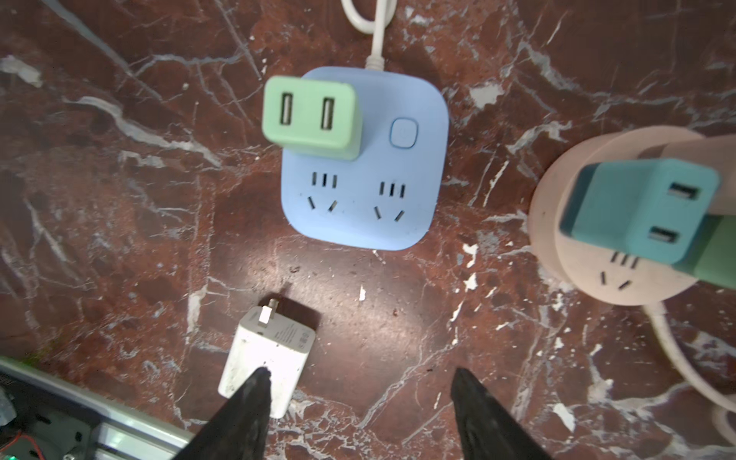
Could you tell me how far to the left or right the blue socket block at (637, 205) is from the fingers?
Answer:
12.3 cm to the right
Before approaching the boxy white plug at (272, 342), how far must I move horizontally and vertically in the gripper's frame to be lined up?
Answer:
5.8 cm to the left, 5.8 cm down
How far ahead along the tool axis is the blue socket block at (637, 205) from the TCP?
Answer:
4.3 cm
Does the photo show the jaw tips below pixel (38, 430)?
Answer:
no
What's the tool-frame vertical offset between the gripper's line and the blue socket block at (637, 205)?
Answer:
4.7 cm up
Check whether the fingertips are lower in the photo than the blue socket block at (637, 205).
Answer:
yes
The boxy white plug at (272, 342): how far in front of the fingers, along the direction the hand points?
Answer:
6.8 cm
